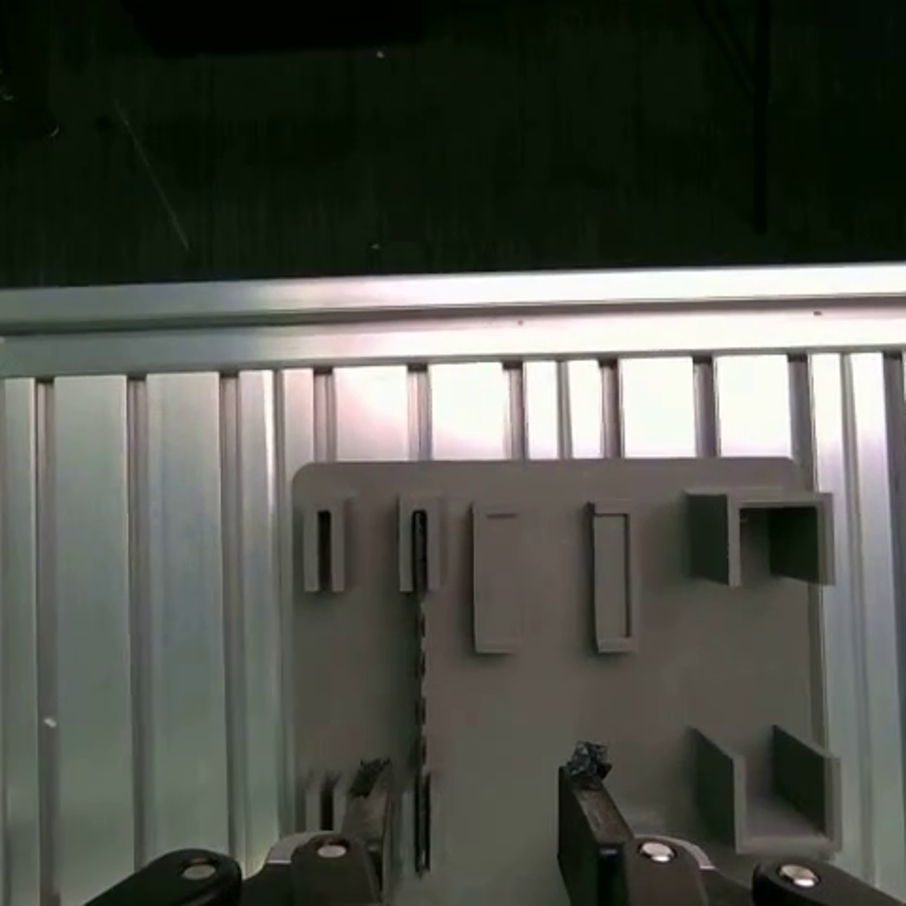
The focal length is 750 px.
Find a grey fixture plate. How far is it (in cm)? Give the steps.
Position in the image: (603, 599)
Endpoints: (293, 685), (820, 680)
Span in pixels = √((820 − 293)² + (685 − 680)²) = 527 px
True span ≈ 21.6 cm
Distance from the camera = focal length × true span ÷ span in pixels = 750 × 21.6 ÷ 527 = 30.7 cm
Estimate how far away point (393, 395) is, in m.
0.31
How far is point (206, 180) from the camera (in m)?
1.13
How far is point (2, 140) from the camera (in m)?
1.14
